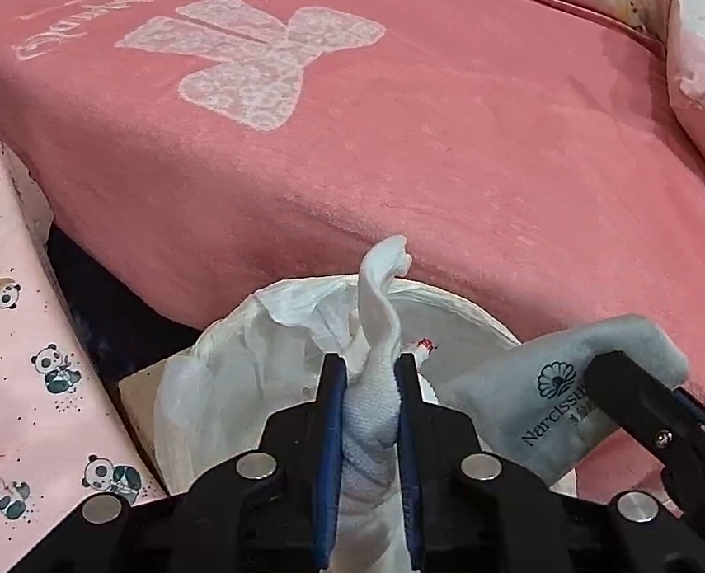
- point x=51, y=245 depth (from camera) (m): 0.56
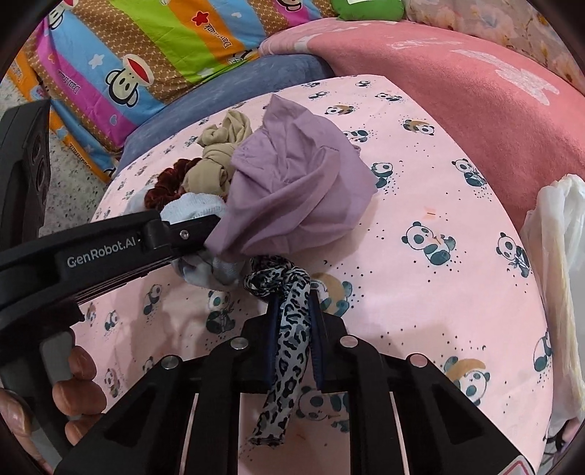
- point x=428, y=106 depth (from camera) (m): 0.30
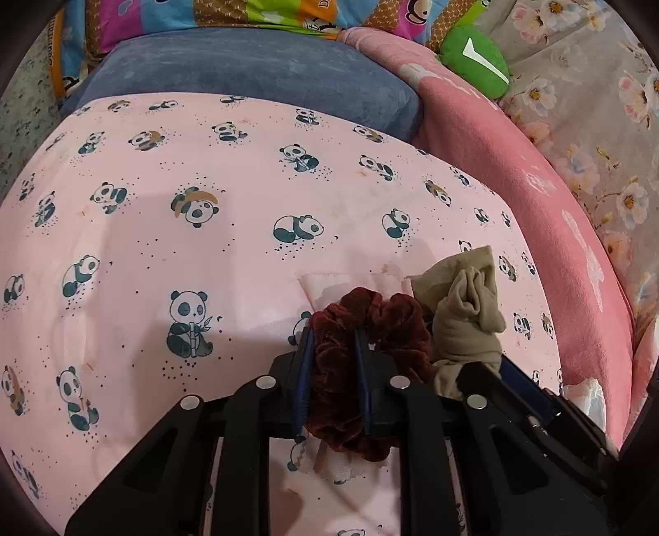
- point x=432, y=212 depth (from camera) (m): 0.22
